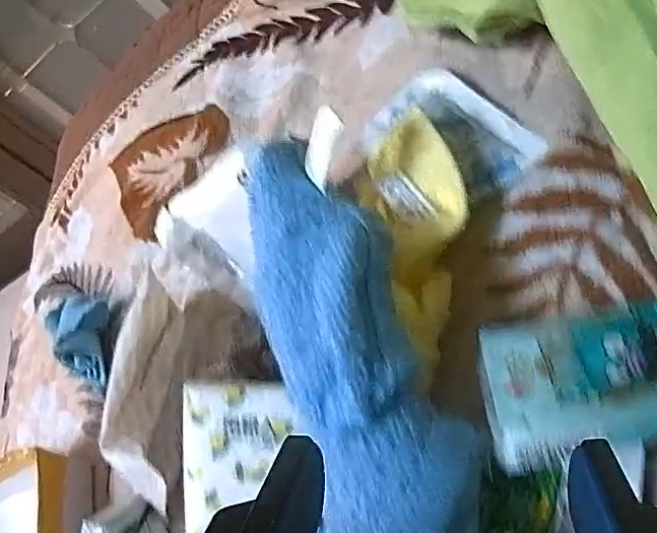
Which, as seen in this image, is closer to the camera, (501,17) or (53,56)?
(501,17)

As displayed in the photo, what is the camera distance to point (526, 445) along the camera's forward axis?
0.605ft

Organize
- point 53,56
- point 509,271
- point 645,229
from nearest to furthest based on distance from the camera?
point 645,229 < point 509,271 < point 53,56

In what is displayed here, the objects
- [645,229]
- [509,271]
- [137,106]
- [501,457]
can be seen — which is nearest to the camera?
[501,457]

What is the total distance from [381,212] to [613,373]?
0.416ft

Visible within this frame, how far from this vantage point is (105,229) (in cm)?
47.6

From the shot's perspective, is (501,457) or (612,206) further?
(612,206)

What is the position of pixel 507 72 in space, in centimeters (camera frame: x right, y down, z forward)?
(8.8, -10.1, 30.1)

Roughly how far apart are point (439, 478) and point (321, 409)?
4.8 cm

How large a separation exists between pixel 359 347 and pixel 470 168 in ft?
0.354

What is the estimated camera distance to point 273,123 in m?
0.399

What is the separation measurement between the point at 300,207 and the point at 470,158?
0.084 metres

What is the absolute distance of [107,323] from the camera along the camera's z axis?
0.410 m

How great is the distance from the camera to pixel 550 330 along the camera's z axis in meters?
0.207

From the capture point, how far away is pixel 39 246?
0.580m

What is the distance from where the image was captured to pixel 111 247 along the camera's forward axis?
45.7 centimetres

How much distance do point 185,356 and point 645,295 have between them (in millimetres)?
220

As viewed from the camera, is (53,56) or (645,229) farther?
(53,56)

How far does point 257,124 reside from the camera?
1.348ft

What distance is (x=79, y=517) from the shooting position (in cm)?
33.8

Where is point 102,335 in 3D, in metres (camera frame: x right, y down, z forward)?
(-0.156, 0.044, 0.406)

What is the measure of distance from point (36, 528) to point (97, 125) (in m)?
0.400

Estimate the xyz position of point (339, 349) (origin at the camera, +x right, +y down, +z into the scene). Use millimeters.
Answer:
(4, 29, 216)
